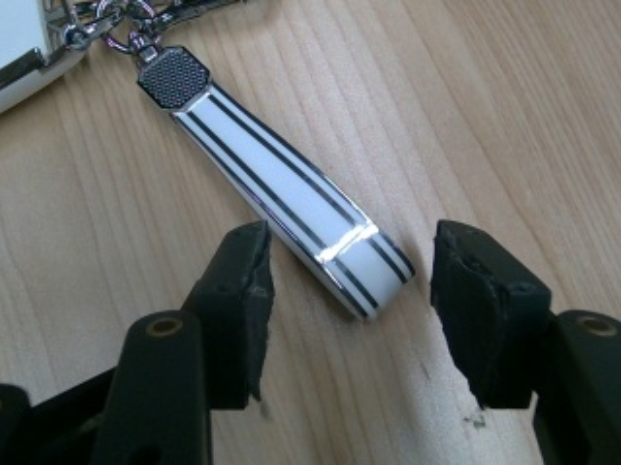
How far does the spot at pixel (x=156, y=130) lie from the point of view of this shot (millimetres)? 119 millimetres
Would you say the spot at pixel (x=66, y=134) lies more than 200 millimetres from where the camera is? No
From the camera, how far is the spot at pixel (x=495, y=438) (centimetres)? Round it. 11 centimetres
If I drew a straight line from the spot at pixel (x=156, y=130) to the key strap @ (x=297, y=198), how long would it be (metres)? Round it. 0.05 metres
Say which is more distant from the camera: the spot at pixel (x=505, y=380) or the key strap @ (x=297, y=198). The key strap @ (x=297, y=198)
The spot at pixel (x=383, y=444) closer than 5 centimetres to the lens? No
